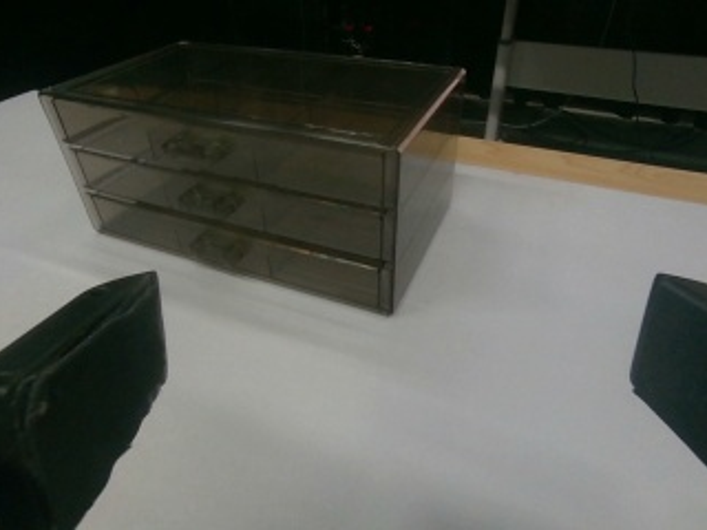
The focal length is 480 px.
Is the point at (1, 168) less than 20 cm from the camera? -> no
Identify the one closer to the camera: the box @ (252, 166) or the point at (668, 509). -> point at (668, 509)
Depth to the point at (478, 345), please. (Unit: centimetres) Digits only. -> 25.9
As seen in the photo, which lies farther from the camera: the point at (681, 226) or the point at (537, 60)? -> point at (537, 60)
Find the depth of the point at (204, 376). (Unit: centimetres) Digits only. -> 24.8
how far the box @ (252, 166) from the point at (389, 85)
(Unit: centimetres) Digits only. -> 12.3
